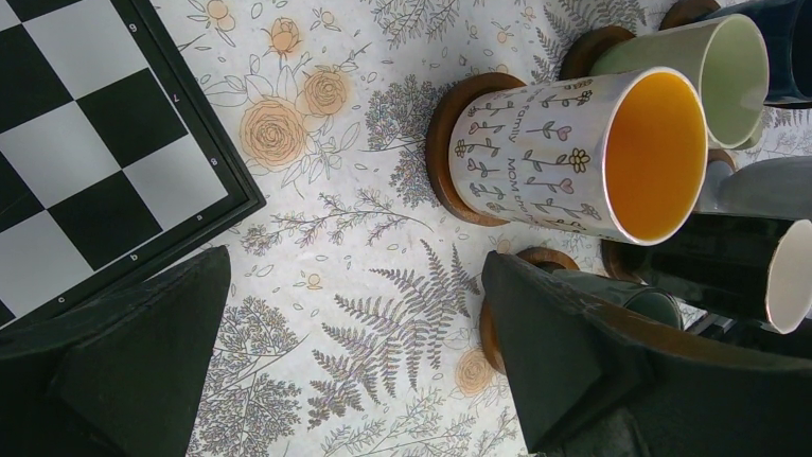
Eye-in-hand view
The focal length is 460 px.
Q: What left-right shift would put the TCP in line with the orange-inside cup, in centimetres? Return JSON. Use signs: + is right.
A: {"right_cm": 16.6}
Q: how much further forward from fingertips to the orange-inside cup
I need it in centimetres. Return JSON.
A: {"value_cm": 10.1}
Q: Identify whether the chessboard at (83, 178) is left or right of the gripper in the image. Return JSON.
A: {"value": "left"}
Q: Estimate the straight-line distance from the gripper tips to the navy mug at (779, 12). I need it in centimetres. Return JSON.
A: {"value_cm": 40.7}
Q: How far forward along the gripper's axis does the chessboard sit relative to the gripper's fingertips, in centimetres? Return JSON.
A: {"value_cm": 6.0}
